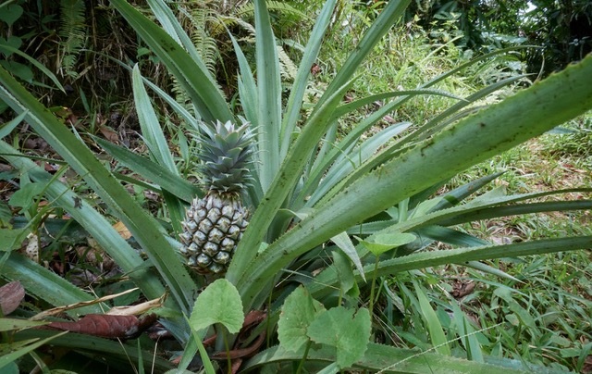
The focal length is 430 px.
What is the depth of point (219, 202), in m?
0.996
